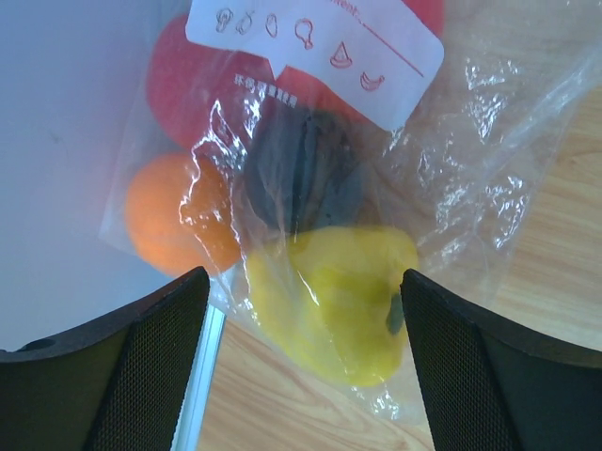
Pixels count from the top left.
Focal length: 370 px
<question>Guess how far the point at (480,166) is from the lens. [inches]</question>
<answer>roughly 7.4 in</answer>
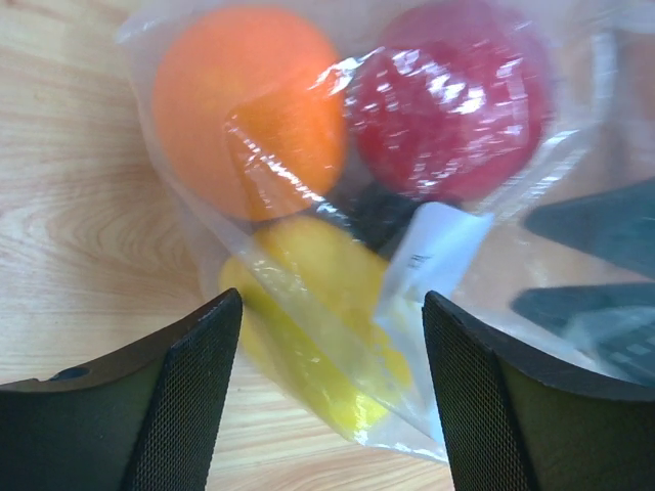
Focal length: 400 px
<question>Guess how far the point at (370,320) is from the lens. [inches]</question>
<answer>roughly 5.8 in</answer>
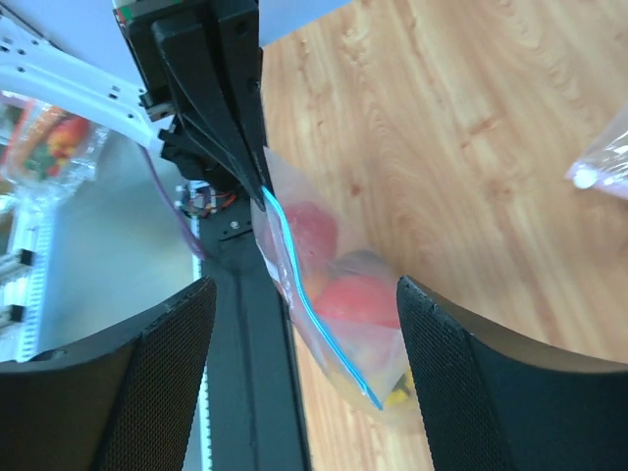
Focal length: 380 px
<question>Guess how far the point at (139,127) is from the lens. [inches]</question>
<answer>roughly 17.2 in</answer>
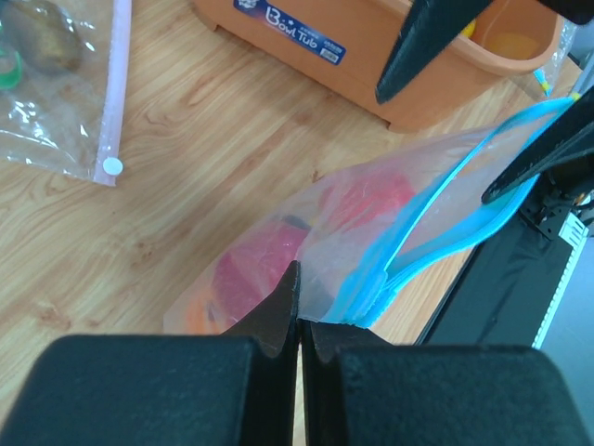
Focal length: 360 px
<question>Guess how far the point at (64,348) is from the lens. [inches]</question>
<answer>roughly 1.3 in</answer>
